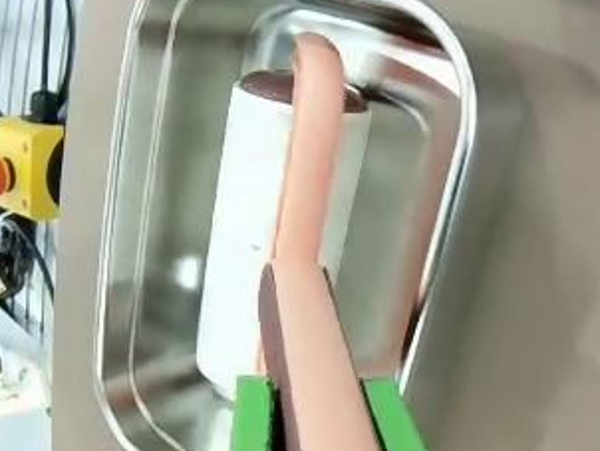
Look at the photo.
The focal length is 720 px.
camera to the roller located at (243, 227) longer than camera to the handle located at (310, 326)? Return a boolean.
true
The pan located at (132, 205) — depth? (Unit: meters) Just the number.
0.254
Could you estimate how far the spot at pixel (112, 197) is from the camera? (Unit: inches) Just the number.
9.8
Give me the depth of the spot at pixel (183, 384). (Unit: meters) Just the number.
0.292
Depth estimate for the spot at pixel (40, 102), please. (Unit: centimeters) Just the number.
59.1
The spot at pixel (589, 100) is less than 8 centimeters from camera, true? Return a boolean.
false
